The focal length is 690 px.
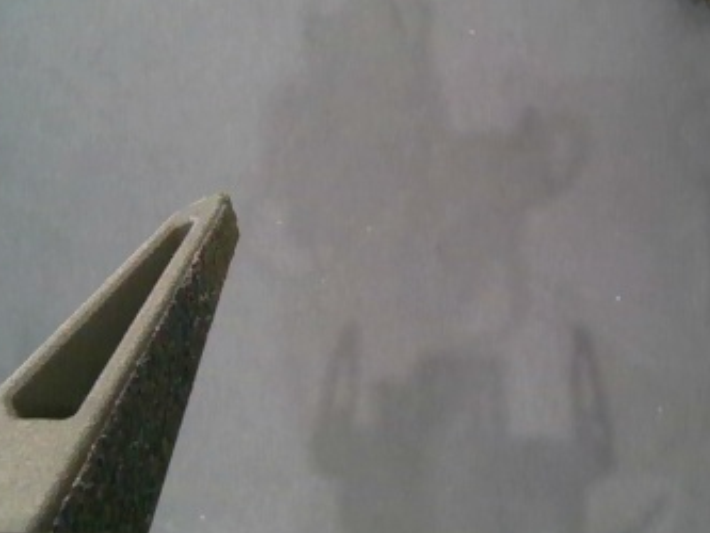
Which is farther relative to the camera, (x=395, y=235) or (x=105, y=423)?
(x=395, y=235)

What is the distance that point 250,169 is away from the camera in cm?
34.0

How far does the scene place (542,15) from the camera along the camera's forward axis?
32.9cm

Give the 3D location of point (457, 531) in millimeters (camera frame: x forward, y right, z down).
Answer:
(314, 47, 120)

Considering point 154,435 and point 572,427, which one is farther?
point 572,427

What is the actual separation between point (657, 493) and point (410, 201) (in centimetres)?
17.7

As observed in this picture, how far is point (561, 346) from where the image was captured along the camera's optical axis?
0.316 metres

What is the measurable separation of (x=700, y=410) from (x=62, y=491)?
11.89 inches

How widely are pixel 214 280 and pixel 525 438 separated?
23.3cm

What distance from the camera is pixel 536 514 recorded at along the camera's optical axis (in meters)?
0.310

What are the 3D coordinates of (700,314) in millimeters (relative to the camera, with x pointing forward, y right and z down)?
(309, 163, 23)

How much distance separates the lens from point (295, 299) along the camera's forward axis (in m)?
0.333

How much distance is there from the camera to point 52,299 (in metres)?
0.345

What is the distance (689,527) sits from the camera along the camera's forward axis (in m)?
0.301

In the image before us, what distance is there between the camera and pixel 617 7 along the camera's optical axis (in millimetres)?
325

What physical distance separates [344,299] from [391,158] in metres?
0.071

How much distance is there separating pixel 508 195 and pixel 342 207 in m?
0.080

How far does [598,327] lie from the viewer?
1.031 ft

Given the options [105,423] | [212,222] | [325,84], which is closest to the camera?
[105,423]

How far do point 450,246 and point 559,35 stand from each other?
0.388ft

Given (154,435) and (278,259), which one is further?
(278,259)

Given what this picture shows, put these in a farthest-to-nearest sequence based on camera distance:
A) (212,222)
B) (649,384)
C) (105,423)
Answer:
(649,384) > (212,222) > (105,423)

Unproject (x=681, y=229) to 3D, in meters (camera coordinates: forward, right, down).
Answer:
(0.313, 0.156, -0.018)
